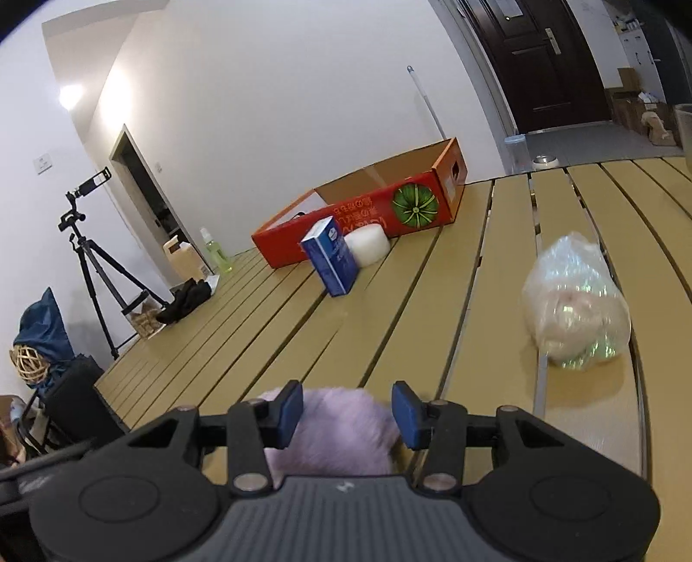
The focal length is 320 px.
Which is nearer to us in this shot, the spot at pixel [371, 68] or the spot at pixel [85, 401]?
spot at pixel [85, 401]
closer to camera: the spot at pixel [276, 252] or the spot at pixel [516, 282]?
spot at pixel [516, 282]
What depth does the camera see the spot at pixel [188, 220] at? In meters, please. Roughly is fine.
2.93
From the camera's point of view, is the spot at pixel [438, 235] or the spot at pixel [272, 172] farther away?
spot at pixel [272, 172]
